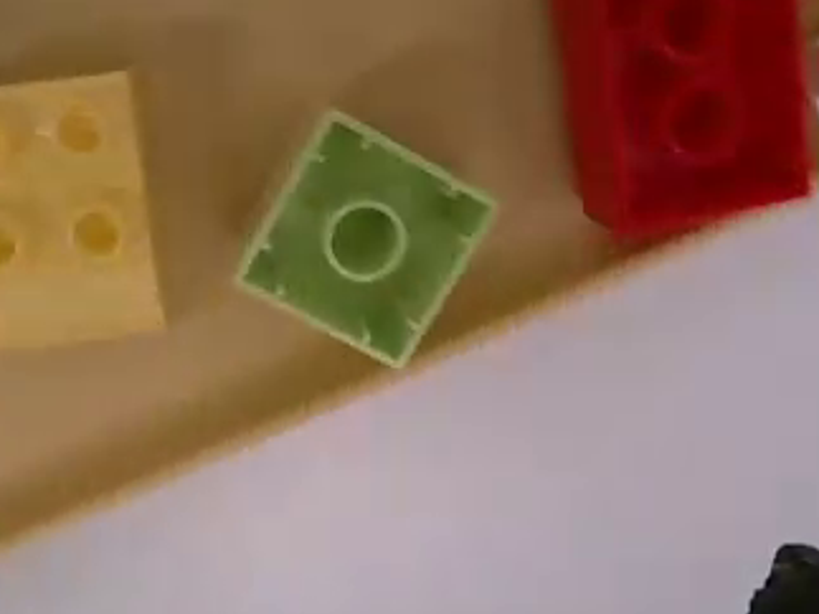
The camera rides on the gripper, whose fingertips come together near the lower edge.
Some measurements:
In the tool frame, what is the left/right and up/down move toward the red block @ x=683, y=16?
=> 66mm to the right and 35mm up.
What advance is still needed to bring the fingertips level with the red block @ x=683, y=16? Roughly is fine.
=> Roughly 89mm.
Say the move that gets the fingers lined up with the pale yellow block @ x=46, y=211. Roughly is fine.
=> 37mm to the left and 6mm up.
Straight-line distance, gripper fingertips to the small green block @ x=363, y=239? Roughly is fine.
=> Roughly 81mm.
